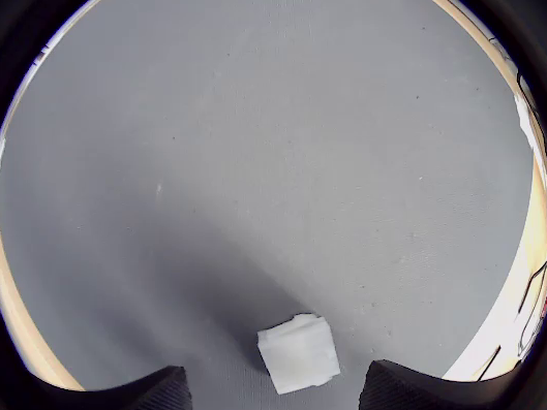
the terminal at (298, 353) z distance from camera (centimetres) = 8.5
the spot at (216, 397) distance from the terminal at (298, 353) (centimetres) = 4.5
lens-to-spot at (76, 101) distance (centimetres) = 9.3
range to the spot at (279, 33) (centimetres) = 9.8
